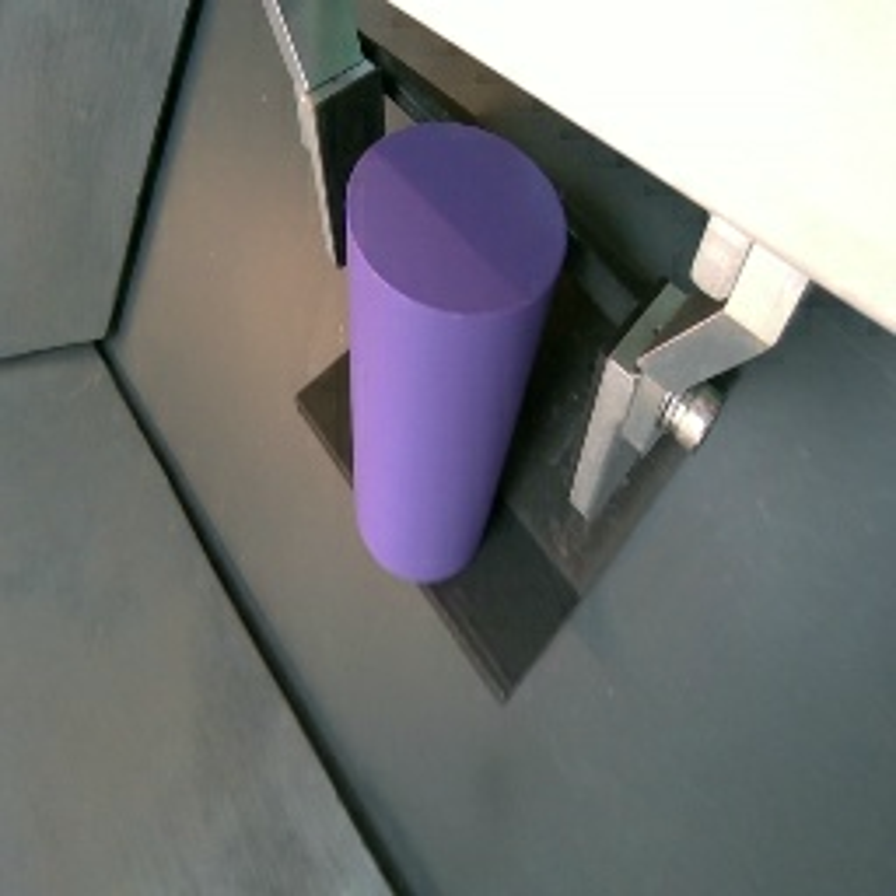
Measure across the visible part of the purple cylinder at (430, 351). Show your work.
Physical size ≈ 4.4 cm
Edge pixels: (351, 351), (533, 351)
Size in the image = 533 - 351 = 182 px
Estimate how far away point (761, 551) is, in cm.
17.0
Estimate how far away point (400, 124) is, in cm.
22.6
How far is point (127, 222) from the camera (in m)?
0.320
